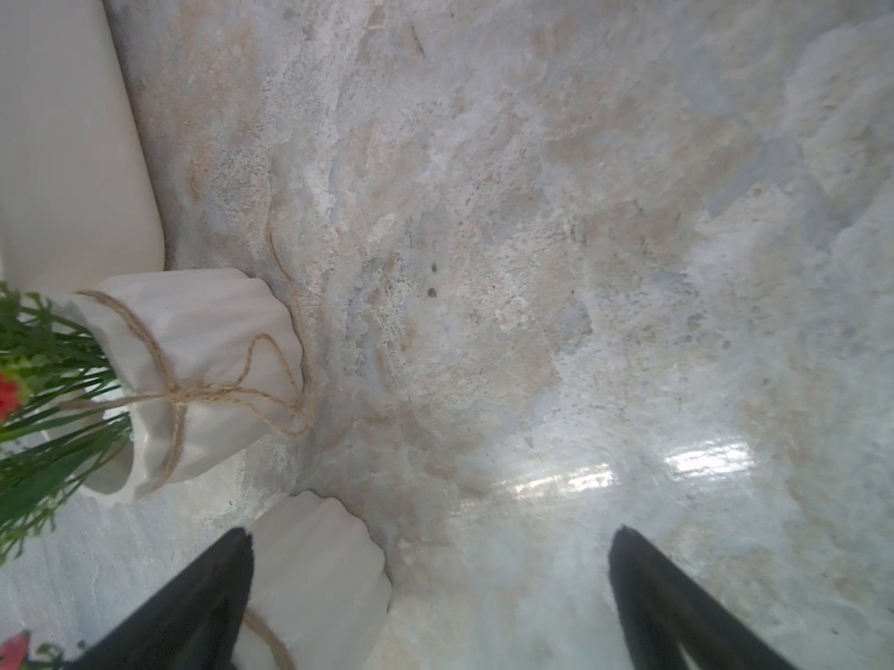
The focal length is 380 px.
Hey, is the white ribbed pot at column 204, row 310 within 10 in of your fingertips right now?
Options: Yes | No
Yes
